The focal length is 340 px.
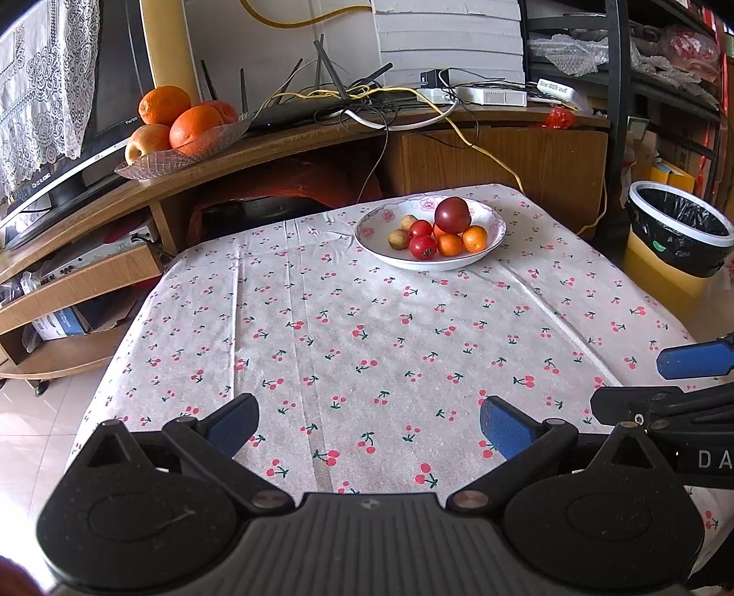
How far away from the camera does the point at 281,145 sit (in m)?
0.437

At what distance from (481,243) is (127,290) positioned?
0.776 m

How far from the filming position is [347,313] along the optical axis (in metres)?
0.344

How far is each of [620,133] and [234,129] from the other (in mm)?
736

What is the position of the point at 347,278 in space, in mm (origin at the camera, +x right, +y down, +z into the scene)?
(-25, -42, 393)

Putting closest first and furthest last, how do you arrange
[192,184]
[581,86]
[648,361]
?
1. [648,361]
2. [192,184]
3. [581,86]

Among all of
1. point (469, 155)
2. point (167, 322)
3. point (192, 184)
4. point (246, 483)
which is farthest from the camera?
point (469, 155)

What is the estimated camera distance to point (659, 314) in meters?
0.252

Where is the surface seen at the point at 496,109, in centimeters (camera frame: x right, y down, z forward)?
(22.2, -36.0, 49.0)

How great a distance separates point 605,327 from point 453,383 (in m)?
0.164

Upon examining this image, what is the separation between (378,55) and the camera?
65.2cm

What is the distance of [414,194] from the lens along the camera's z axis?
0.528m

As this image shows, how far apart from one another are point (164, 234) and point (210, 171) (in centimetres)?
14.2

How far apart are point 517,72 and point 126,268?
39.54 inches

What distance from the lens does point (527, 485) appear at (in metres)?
0.063

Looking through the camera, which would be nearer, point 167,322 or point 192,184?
point 167,322

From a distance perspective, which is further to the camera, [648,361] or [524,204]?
[524,204]

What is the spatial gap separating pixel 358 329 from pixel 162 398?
0.200 meters

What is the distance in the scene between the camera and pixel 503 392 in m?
0.243

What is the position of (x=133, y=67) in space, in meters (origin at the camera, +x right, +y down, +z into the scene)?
(-0.472, -0.496, 0.421)

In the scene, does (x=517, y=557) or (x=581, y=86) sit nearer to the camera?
(x=517, y=557)

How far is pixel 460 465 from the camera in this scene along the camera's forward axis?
0.203m

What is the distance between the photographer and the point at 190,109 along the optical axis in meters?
0.373
